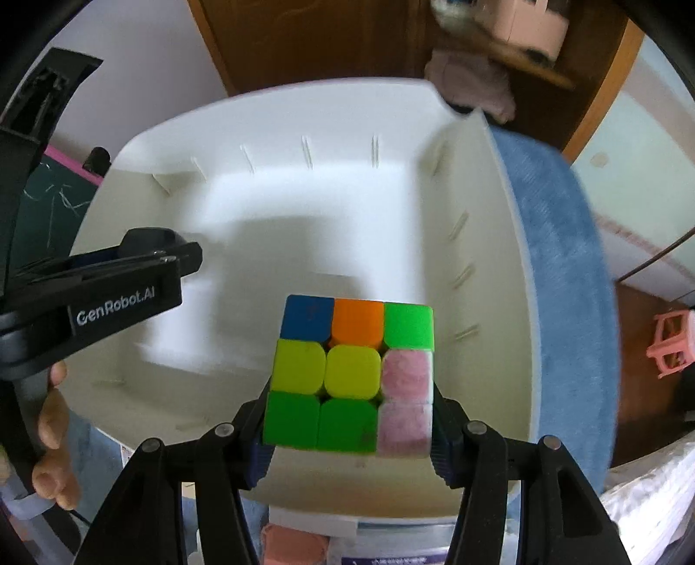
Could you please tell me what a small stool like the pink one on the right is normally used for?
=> It is normally used for sitting on.
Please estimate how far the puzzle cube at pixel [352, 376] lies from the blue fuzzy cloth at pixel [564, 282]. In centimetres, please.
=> 20.2cm
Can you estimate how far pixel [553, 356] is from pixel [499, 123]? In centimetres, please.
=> 78.5cm
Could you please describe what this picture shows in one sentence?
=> A black gripper holds a colourful puzzle cube above an empty white bin resting on a blue surface, with some furniture and a small pink stool in the background.
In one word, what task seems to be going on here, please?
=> Moving
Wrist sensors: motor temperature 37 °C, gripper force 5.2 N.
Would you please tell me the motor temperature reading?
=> The motor temperature is 37 °C.
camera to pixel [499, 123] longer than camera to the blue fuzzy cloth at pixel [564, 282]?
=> yes
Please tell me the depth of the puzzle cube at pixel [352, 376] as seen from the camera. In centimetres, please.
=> 8.1cm
